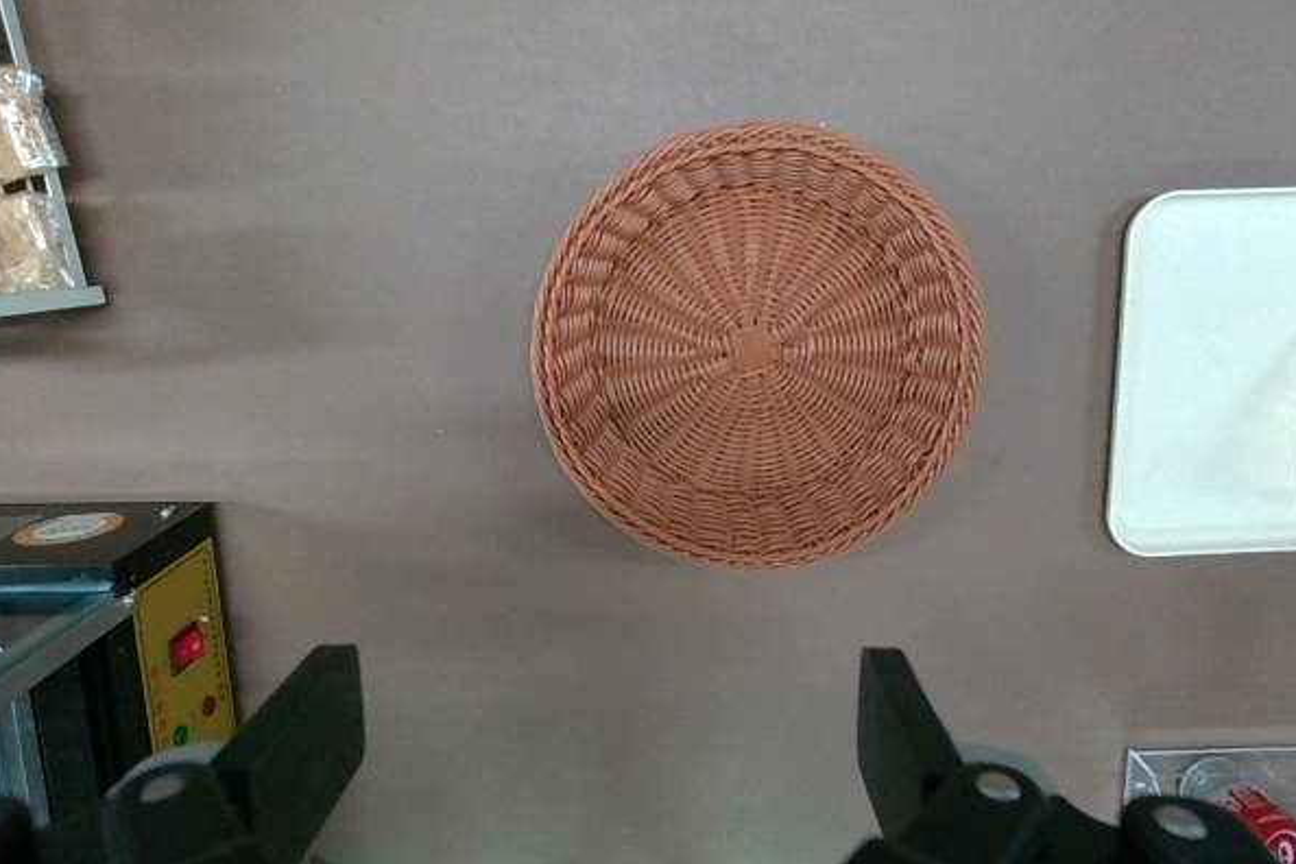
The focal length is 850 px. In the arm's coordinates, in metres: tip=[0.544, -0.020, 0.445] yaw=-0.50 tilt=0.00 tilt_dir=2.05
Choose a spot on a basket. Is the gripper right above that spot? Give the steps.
Basket: pixel (758, 345)
Going straight down, the gripper lands at: (660, 362)
Offset right in the image ≈ 0.068 m
Offset up in the image ≈ 0.011 m
Image right, in the arm's axes = (cos(yaw), sin(yaw)) = (cos(-0.50), sin(-0.50)) = (0.878, -0.479)
Image up, in the arm's axes = (-sin(yaw), cos(yaw)) = (0.479, 0.878)
Move = offset right × image right + offset up × image up = 0.068 × (0.878, -0.479) + 0.011 × (0.479, 0.878) = (0.065, -0.023) m
New position = tip + move = (0.544, -0.020) + (0.065, -0.023) = (0.609, -0.043) m
Length of the move = √(0.065² + (-0.023)²) = 0.069 m
Lined up (within 0.02 m)? 0.069 ≥ 0.02, so no
